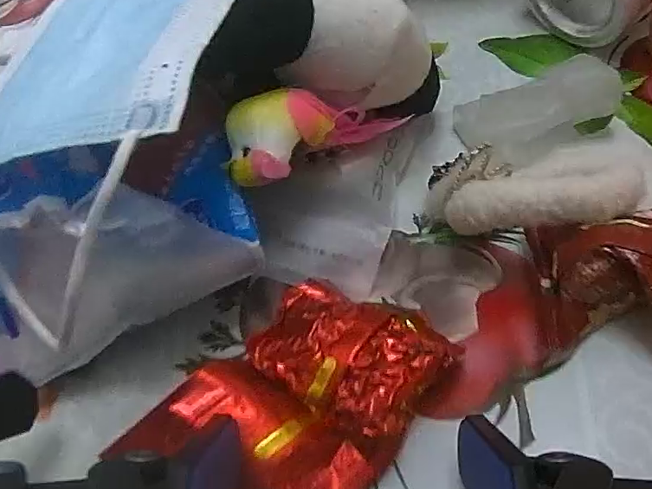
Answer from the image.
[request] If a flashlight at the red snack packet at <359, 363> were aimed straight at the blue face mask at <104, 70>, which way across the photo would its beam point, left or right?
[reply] left
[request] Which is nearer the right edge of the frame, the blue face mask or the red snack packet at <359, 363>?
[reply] the red snack packet
